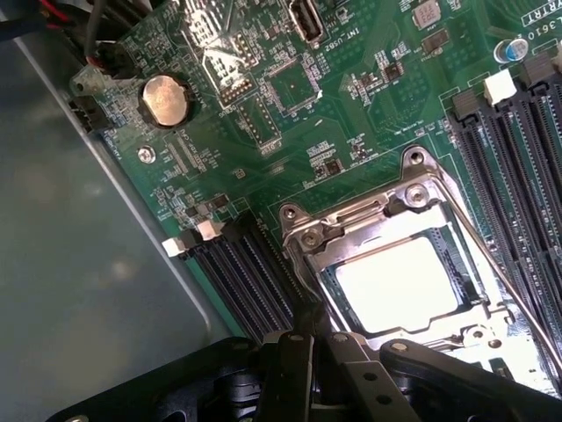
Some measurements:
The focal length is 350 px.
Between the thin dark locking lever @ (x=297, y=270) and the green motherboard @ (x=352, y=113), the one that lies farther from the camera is the thin dark locking lever.
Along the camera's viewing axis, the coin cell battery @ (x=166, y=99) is 13.9 cm out.
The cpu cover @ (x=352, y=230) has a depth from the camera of 14.2 cm.
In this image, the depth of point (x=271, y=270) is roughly 16.2 cm.
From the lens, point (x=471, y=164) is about 12.5 cm away.
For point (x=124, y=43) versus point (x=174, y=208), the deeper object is point (x=174, y=208).
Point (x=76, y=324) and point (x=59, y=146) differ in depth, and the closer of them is point (x=76, y=324).
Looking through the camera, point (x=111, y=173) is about 15.8 cm away.
